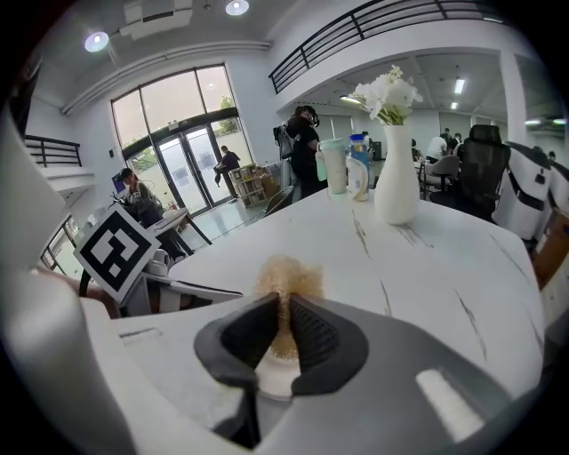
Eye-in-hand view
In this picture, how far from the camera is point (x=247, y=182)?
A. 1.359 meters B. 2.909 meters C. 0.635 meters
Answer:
B. 2.909 meters
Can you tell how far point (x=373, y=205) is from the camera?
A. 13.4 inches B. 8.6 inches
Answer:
A. 13.4 inches
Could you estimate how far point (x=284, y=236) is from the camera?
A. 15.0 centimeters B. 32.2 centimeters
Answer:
B. 32.2 centimeters
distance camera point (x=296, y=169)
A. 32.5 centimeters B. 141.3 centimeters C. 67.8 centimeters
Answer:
B. 141.3 centimeters
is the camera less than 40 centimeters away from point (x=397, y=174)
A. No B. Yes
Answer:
B. Yes
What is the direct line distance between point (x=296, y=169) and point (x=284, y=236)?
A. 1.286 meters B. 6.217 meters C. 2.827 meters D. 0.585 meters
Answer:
A. 1.286 meters
